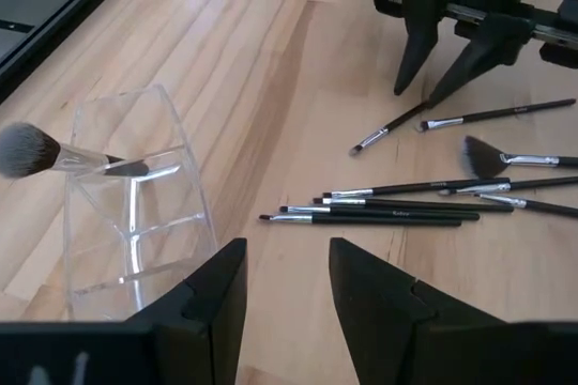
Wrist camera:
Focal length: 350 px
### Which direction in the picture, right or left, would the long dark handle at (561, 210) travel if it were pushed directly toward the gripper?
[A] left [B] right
[A] left

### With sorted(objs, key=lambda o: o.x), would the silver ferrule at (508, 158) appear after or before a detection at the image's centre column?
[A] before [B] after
[B] after

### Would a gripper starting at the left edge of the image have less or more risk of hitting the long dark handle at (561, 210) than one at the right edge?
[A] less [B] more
[A] less

